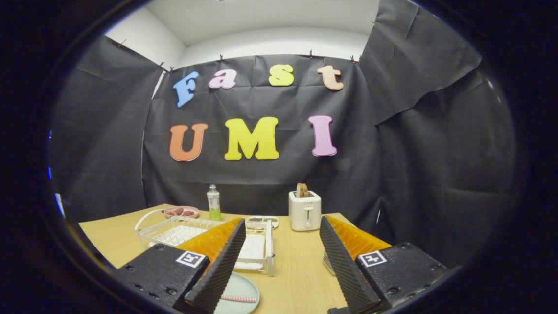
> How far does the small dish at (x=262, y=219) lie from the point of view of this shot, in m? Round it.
approximately 0.71m
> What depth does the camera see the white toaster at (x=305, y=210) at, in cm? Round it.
approximately 57cm
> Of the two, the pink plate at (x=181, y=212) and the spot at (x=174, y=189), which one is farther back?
the spot at (x=174, y=189)
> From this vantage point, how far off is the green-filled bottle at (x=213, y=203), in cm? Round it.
approximately 65cm
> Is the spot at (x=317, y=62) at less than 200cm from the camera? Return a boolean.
true
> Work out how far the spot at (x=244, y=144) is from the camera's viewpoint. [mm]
approximately 955mm
